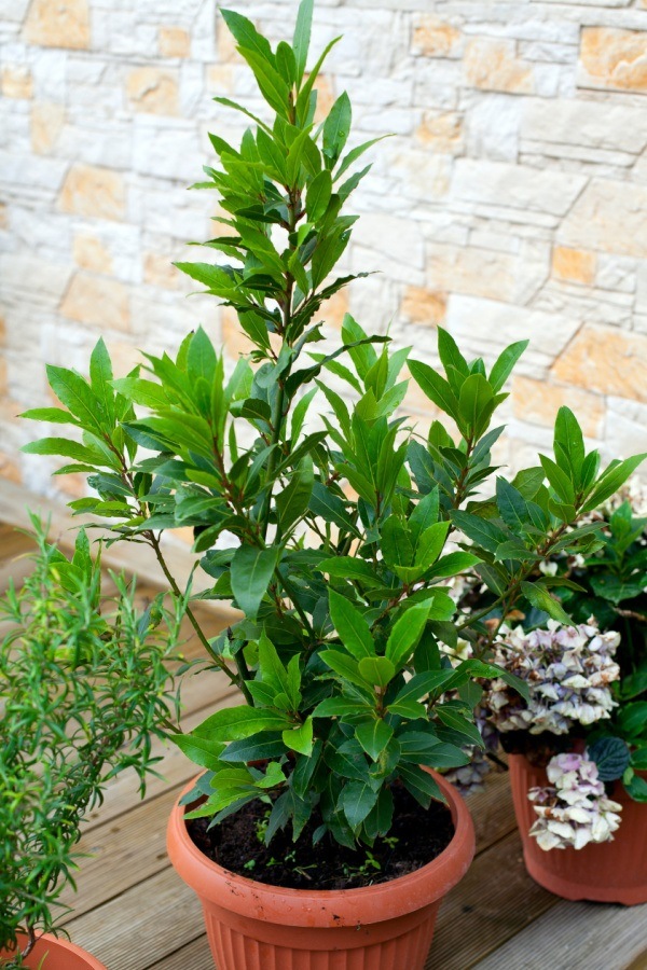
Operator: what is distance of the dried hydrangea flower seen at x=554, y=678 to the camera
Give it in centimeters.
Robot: 190.8
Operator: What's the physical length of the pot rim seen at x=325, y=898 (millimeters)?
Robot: 268
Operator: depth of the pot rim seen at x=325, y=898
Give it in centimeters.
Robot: 161.9
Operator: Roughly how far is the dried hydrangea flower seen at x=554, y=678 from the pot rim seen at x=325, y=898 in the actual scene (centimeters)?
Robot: 42.5
